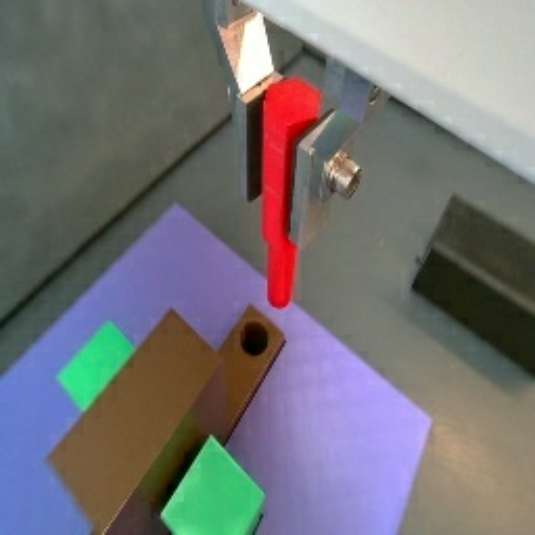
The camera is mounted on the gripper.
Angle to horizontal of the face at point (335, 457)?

0 degrees.

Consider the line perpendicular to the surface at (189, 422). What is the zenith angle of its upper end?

89 degrees.

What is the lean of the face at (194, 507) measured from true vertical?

86 degrees.

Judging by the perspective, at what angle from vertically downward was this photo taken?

38 degrees.

